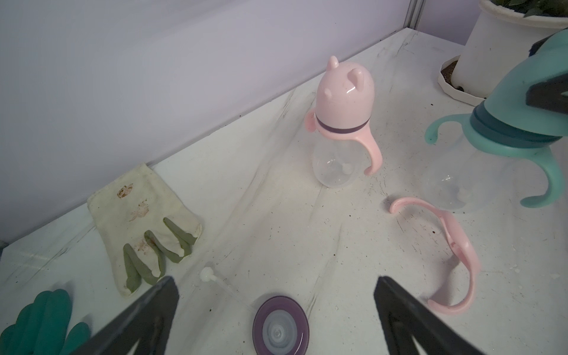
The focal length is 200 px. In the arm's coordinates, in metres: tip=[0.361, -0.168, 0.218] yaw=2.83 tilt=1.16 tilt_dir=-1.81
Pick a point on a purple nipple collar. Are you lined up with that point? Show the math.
Purple nipple collar: at (280, 325)
Going straight down, the gripper lands at: (305, 323)
Offset right in the picture ≈ -0.028 m
Offset up in the picture ≈ -0.003 m
Picture right, in the arm's axes = (cos(yaw), sin(yaw)) = (cos(2.83), sin(2.83)) = (-0.952, 0.307)
Picture up, in the arm's axes = (-sin(yaw), cos(yaw)) = (-0.307, -0.952)
Move = offset right × picture right + offset up × picture up = -0.028 × (-0.952, 0.307) + (-0.003) × (-0.307, -0.952) = (0.028, -0.006) m
Goal = tip + move = (0.361, -0.168) + (0.028, -0.006) = (0.389, -0.174) m
Distance to move = √(0.028² + (-0.006)²) = 0.029 m
Lined up (within 0.02 m)? 0.029 ≥ 0.02, so no
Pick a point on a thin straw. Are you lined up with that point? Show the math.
Thin straw: at (211, 277)
Going straight down, the gripper lands at: (305, 323)
Offset right in the picture ≈ -0.130 m
Offset up in the picture ≈ 0.054 m
Picture right, in the arm's axes = (cos(yaw), sin(yaw)) = (cos(2.83), sin(2.83)) = (-0.952, 0.307)
Picture up, in the arm's axes = (-sin(yaw), cos(yaw)) = (-0.307, -0.952)
Move = offset right × picture right + offset up × picture up = -0.130 × (-0.952, 0.307) + 0.054 × (-0.307, -0.952) = (0.107, -0.091) m
Goal = tip + move = (0.361, -0.168) + (0.107, -0.091) = (0.468, -0.259) m
Distance to move = √(0.107² + (-0.091)²) = 0.140 m
Lined up (within 0.02 m)? 0.140 ≥ 0.02, so no
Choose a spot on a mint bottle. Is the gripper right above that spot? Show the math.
Mint bottle: at (506, 129)
Going straight down, the gripper lands at: (305, 323)
Offset right in the picture ≈ 0.207 m
Offset up in the picture ≈ 0.126 m
Picture right, in the arm's axes = (cos(yaw), sin(yaw)) = (cos(2.83), sin(2.83)) = (-0.952, 0.307)
Picture up, in the arm's axes = (-sin(yaw), cos(yaw)) = (-0.307, -0.952)
Move = offset right × picture right + offset up × picture up = 0.207 × (-0.952, 0.307) + 0.126 × (-0.307, -0.952) = (-0.236, -0.056) m
Goal = tip + move = (0.361, -0.168) + (-0.236, -0.056) = (0.125, -0.224) m
Distance to move = √((-0.236)² + (-0.056)²) = 0.243 m
Lined up (within 0.02 m)? 0.243 ≥ 0.02, so no
